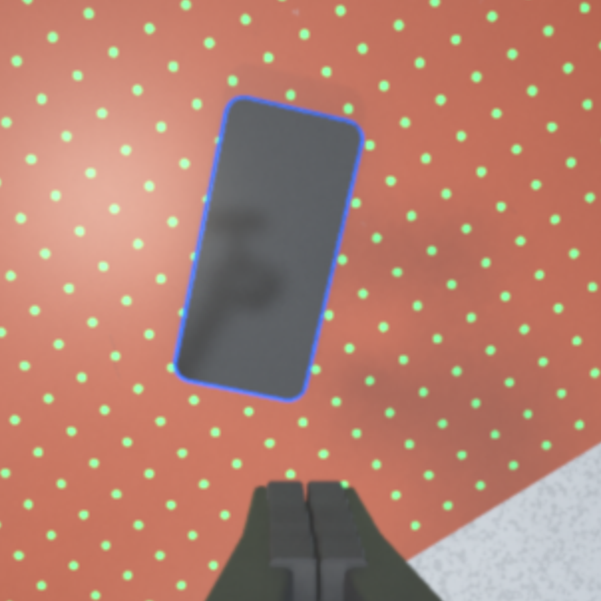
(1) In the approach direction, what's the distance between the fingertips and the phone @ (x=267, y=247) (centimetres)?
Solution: About 16.9 centimetres
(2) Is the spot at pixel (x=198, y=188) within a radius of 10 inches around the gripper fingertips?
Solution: Yes
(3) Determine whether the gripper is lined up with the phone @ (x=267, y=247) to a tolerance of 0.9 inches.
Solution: No
